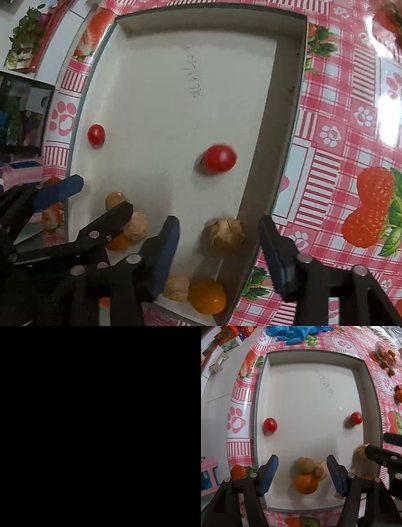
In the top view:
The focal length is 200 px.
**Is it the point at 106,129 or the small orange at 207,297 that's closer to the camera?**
The small orange at 207,297 is in front.

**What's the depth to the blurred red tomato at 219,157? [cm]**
Looks like 14.9 centimetres.

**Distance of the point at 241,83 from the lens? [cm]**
I'd say 16.2 centimetres.

